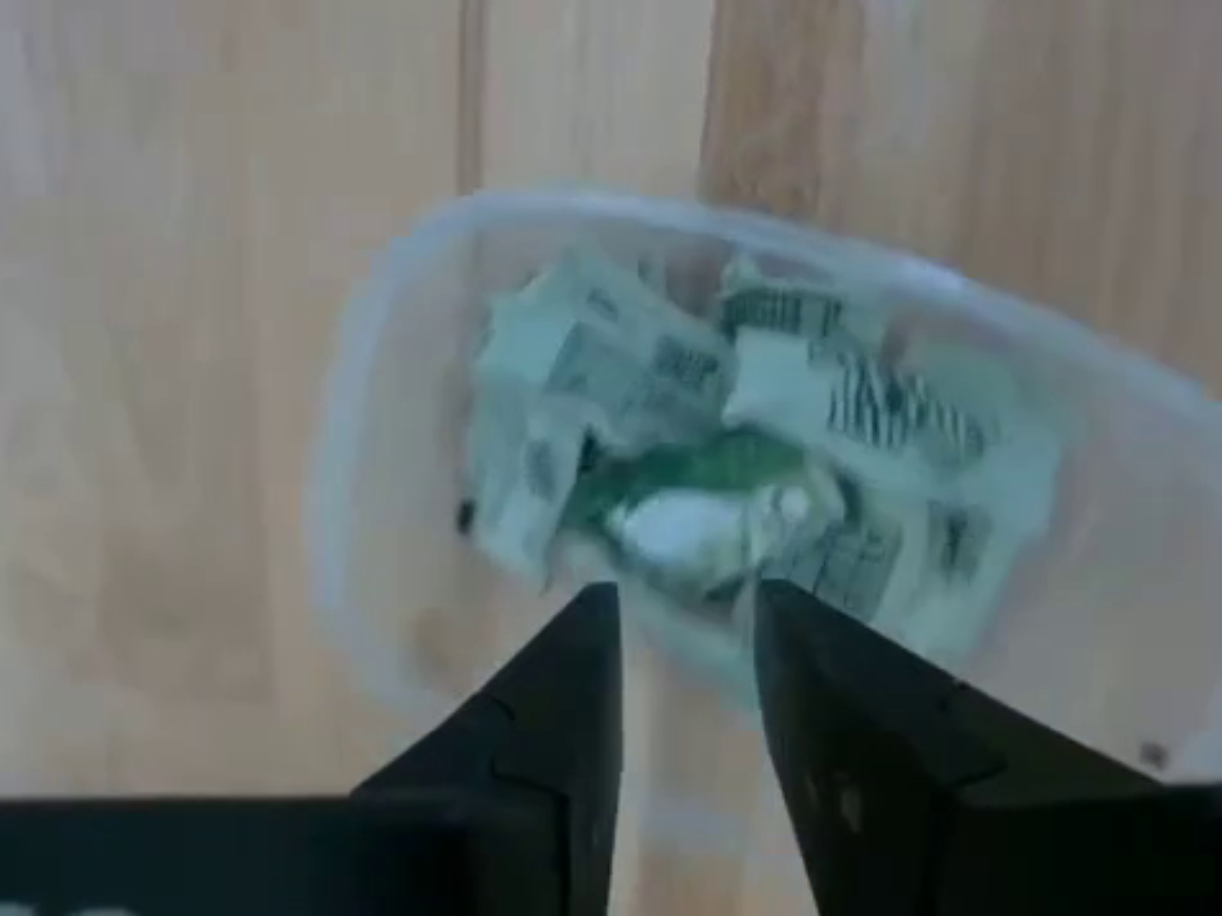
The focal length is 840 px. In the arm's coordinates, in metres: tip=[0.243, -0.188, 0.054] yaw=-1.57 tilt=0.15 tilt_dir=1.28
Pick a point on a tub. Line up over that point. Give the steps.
Tub: at (371, 376)
Spot straight below the gripper: (693, 507)
Error right in the picture ≈ -0.070 m
Error up in the picture ≈ 0.015 m
Picture right, in the arm's axes = (cos(yaw), sin(yaw)) = (cos(-1.57), sin(-1.57)) = (0.001, -1.000)
Picture up, in the arm's axes = (-sin(yaw), cos(yaw)) = (1.000, 0.001)
Move = error right * picture right + error up * picture up = -0.070 * (0.001, -1.000) + 0.015 * (1.000, 0.001) = (0.015, 0.070) m
Goal = tip + move = (0.243, -0.188) + (0.015, 0.070) = (0.258, -0.118) m
Distance to move = sqrt(0.015^2 + 0.070^2) = 0.072 m
Lined up already (within 0.02 m)? 0.072 >= 0.02, so no
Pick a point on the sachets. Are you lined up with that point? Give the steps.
Sachets: at (806, 400)
Spot straight below the gripper: (693, 507)
Error right in the picture ≈ 0.018 m
Error up in the picture ≈ 0.018 m
Picture right, in the arm's axes = (cos(yaw), sin(yaw)) = (cos(-1.57), sin(-1.57)) = (0.001, -1.000)
Picture up, in the arm's axes = (-sin(yaw), cos(yaw)) = (1.000, 0.001)
Move = error right * picture right + error up * picture up = 0.018 * (0.001, -1.000) + 0.018 * (1.000, 0.001) = (0.018, -0.018) m
Goal = tip + move = (0.243, -0.188) + (0.018, -0.018) = (0.261, -0.206) m
Distance to move = sqrt(0.018^2 + (-0.018)^2) = 0.025 m
Lined up (within 0.02 m)? 0.025 >= 0.02, so no
